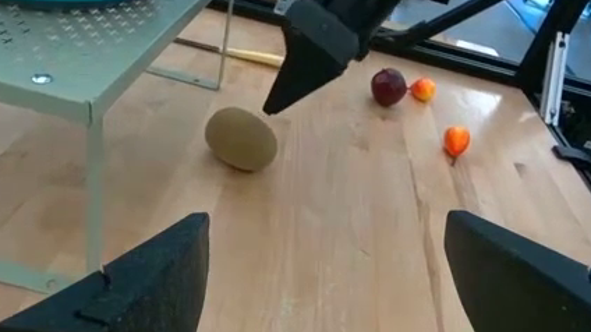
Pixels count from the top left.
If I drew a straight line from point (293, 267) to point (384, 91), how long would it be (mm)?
Somewhere around 321 mm.
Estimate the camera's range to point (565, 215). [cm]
50.3 cm or so.
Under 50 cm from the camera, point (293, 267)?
Yes.
